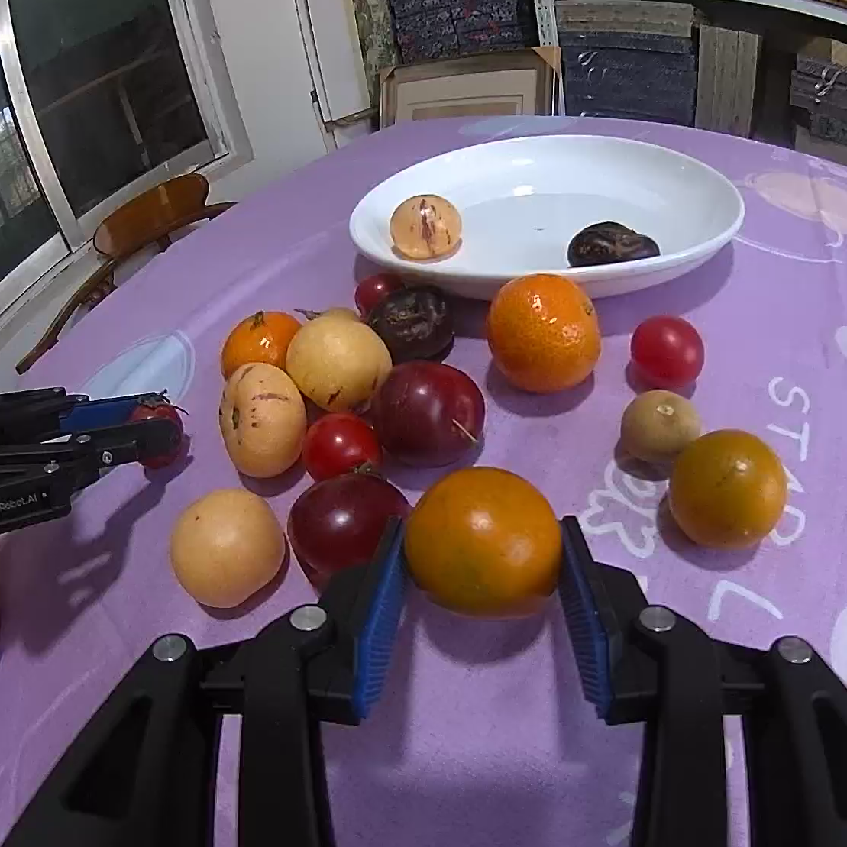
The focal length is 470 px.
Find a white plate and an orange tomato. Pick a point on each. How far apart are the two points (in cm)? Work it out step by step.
White plate: pixel (524, 195), depth ≈ 34.0 cm
Orange tomato: pixel (481, 537), depth ≈ 10.1 cm
Offset across the image ≈ 20.2 cm
Depth offset = 34.0 - 10.1 = 23.9 cm
Total distance = √(offset across the image² + depth offset²) = √(20.2² + 23.9²) = 31.3 cm
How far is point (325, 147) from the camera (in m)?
1.352
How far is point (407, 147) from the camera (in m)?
0.554
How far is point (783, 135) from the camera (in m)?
0.940
